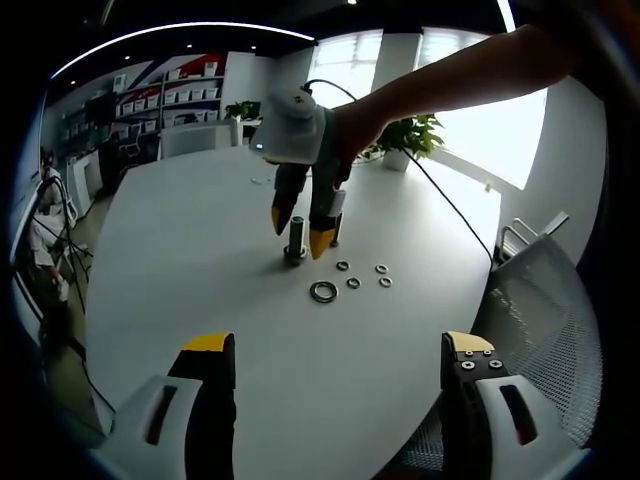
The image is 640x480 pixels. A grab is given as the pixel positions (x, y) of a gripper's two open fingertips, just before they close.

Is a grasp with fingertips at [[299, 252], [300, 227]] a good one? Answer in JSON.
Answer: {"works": true}

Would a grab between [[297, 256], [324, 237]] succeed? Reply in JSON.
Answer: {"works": false, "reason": "misses"}

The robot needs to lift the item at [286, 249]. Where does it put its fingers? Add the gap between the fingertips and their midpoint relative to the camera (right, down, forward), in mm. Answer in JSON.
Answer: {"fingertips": [[284, 230], [312, 245]], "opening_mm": 51, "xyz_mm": [-47, -10, 293]}

